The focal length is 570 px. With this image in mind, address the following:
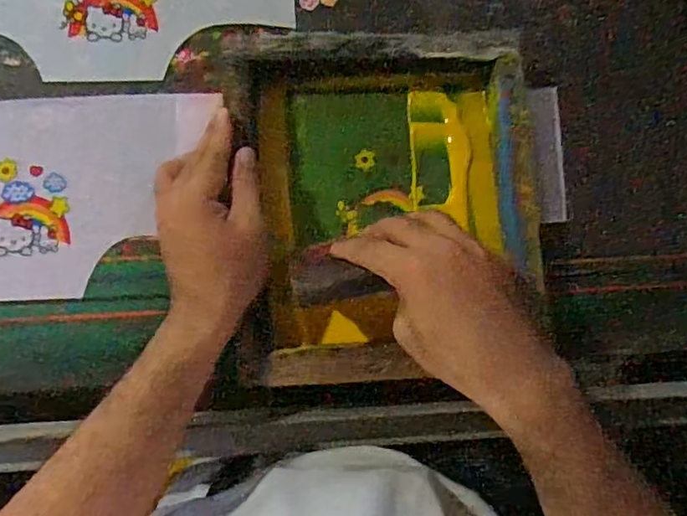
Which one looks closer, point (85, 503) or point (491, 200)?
point (85, 503)

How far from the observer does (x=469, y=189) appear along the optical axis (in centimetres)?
49.1

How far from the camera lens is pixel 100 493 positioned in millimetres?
350

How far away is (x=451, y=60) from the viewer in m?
0.467

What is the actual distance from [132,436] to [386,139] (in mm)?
304

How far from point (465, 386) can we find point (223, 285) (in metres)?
0.182

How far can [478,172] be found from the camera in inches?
19.34

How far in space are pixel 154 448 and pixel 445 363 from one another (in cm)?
19.9

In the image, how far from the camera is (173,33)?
49.5cm

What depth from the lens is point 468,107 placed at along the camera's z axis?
497 mm

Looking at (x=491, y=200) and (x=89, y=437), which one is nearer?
(x=89, y=437)

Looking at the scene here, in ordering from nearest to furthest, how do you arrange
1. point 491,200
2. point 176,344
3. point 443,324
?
point 443,324, point 176,344, point 491,200

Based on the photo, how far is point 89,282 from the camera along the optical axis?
1.553ft

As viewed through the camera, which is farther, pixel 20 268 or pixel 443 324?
pixel 20 268

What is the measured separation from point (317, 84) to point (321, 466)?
31.2 cm

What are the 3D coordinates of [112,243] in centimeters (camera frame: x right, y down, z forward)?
(-19.4, -1.2, 48.0)

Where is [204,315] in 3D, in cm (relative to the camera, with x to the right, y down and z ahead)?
(-9.8, 4.0, 40.2)

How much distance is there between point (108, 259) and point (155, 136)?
0.368 ft

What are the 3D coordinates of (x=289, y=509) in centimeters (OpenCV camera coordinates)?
(-3.7, 17.4, 39.5)

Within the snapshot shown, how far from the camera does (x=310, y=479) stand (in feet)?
1.412

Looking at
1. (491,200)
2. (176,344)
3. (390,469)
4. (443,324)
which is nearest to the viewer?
(443,324)

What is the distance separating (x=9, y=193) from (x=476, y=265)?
1.264ft

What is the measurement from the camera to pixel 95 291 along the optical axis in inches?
18.75
